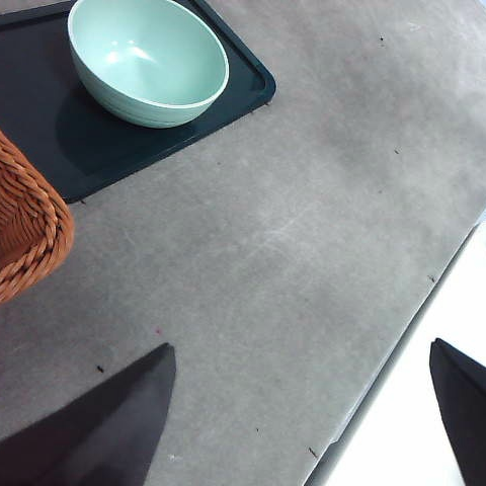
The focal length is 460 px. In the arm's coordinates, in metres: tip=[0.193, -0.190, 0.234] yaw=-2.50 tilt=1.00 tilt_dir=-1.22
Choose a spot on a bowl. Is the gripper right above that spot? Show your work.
Bowl: at (149, 60)
Spot straight below the gripper: (167, 466)
Error right in the image: about -0.072 m
Error up in the image: about 0.323 m
Image right, in the arm's axes = (cos(yaw), sin(yaw)) = (cos(-2.50), sin(-2.50)) = (-0.801, -0.598)
Image up, in the arm's axes = (-sin(yaw), cos(yaw)) = (0.598, -0.801)
Move = error right * image right + error up * image up = -0.072 * (-0.801, -0.598) + 0.323 * (0.598, -0.801) = (0.251, -0.216) m
Target = tip + move = (0.193, -0.190) + (0.251, -0.216) = (0.444, -0.406) m
Length of the move = sqrt(0.251^2 + (-0.216)^2) = 0.331 m
Lined up (within 0.02 m)? 0.331 >= 0.02, so no
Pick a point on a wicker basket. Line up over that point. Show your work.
Wicker basket: at (23, 223)
Spot straight below the gripper: (167, 466)
Error right in the image: about -0.109 m
Error up in the image: about 0.114 m
Image right, in the arm's axes = (cos(yaw), sin(yaw)) = (cos(-2.50), sin(-2.50)) = (-0.801, -0.598)
Image up, in the arm's axes = (-sin(yaw), cos(yaw)) = (0.598, -0.801)
Move = error right * image right + error up * image up = -0.109 * (-0.801, -0.598) + 0.114 * (0.598, -0.801) = (0.155, -0.026) m
Target = tip + move = (0.193, -0.190) + (0.155, -0.026) = (0.348, -0.216) m
Length of the move = sqrt(0.155^2 + (-0.026)^2) = 0.157 m
Lined up before the move (within 0.02 m)? 0.157 >= 0.02, so no
